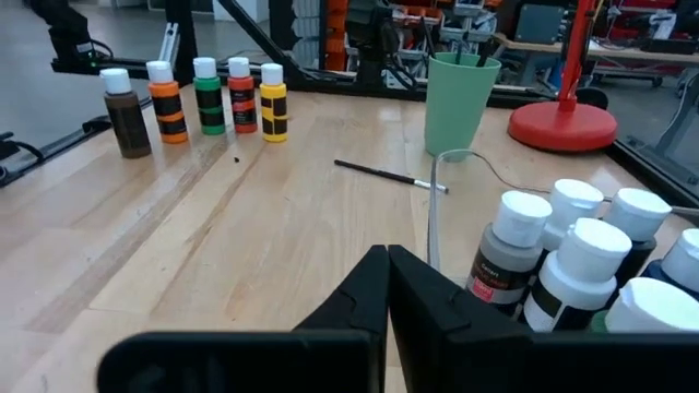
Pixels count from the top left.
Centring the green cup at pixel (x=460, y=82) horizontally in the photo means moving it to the left.
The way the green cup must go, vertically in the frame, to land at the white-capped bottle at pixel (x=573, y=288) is down.
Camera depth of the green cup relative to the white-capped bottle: farther.
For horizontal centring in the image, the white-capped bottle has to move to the left.
